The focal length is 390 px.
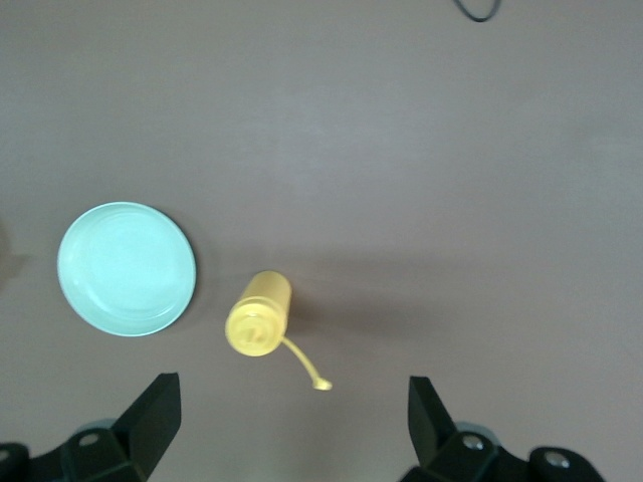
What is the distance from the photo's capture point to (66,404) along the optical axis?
24.37 inches

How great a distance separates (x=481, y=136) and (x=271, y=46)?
322mm

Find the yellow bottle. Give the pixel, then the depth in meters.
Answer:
(258, 313), 0.417 meters

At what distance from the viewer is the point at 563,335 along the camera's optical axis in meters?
0.594

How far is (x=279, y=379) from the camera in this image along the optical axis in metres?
0.609

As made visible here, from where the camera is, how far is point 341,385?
0.609 meters

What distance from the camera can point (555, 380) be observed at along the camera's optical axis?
60.6 cm

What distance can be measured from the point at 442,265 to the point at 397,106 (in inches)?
9.43

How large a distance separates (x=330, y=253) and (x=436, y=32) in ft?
1.125

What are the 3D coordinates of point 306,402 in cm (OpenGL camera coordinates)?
(-2.7, -25.3, -61.4)

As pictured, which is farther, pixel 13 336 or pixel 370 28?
pixel 13 336

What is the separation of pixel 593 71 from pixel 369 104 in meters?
0.316

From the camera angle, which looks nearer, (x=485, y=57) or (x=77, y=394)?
(x=485, y=57)

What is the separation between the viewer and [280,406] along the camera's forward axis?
616 millimetres

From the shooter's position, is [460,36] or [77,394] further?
[77,394]

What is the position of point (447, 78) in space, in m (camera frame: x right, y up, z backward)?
(0.173, 0.230, -0.541)

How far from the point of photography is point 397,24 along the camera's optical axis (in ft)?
1.746

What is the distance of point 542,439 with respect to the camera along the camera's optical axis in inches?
24.43
